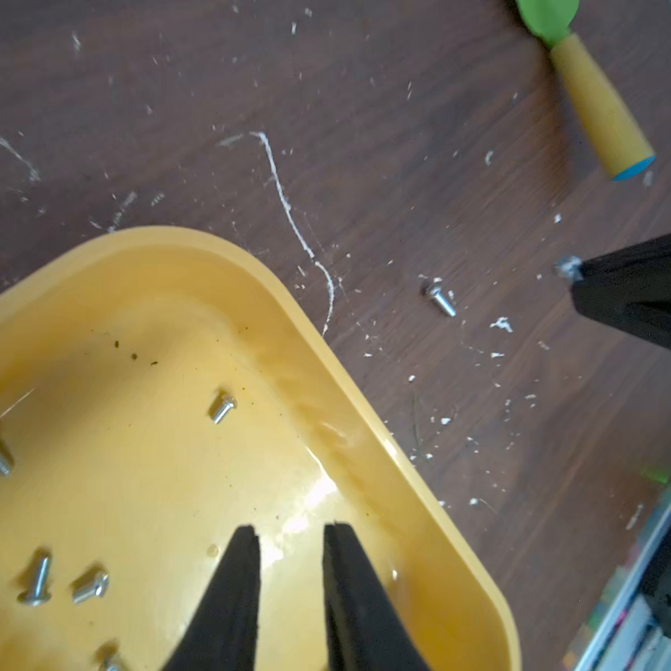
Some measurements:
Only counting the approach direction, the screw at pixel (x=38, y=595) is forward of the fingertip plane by 0.030 meters.
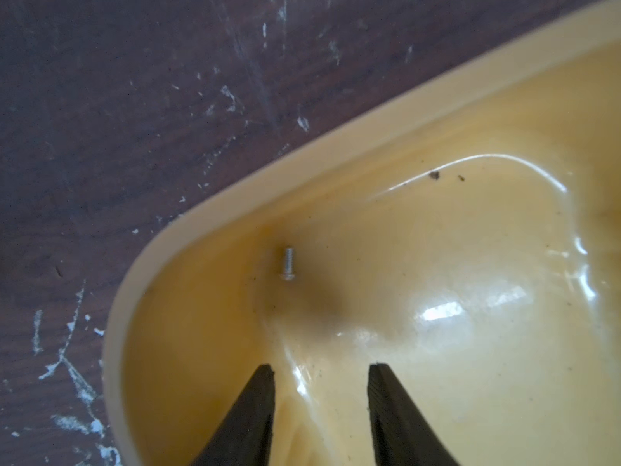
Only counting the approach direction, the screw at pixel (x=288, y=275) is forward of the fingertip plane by 0.036 meters.
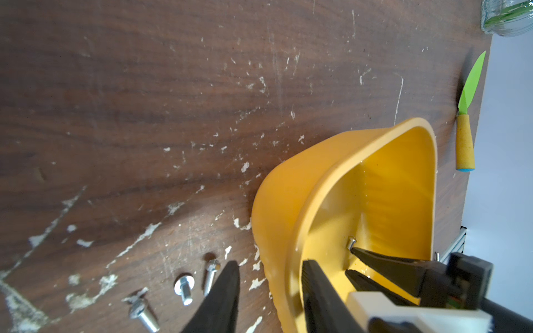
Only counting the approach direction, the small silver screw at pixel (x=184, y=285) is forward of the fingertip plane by 0.012 meters.
